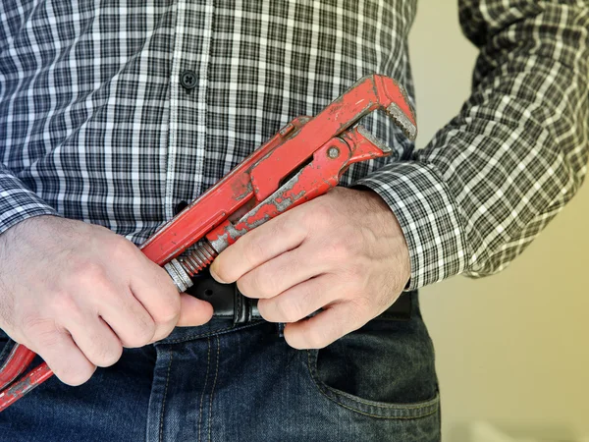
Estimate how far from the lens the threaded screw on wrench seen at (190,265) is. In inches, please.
18.7 in

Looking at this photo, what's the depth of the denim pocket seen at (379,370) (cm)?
53.9 cm

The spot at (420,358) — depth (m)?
0.564 m

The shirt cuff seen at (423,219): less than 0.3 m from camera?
nope

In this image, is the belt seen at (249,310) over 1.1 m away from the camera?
nope

